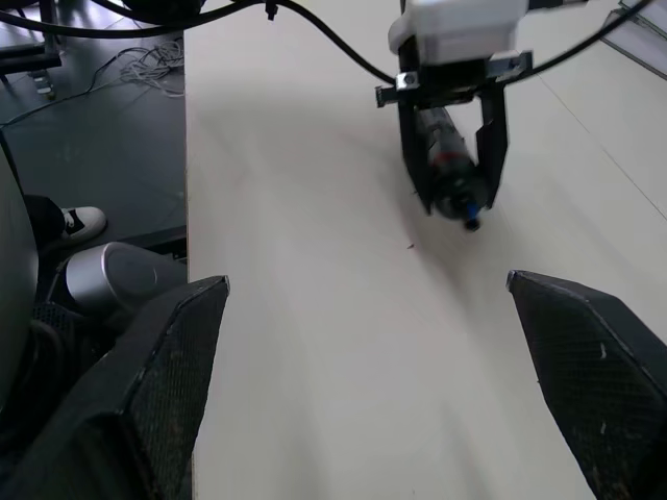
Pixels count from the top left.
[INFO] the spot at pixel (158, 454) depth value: 0.063 metres.
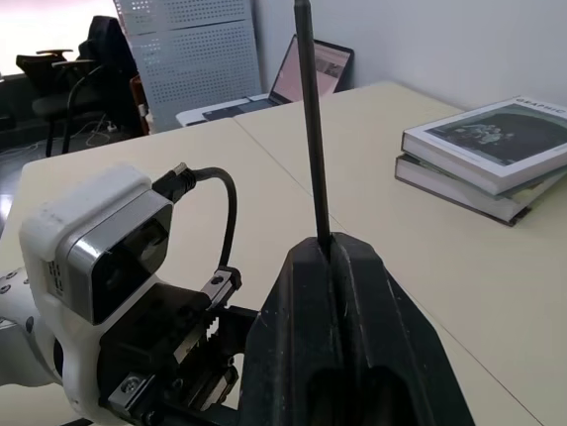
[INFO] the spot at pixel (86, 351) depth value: 0.153 metres.
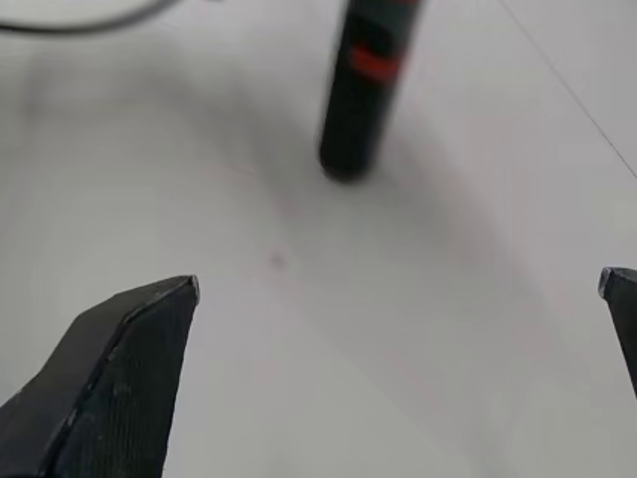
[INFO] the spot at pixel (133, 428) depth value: 0.074 metres.
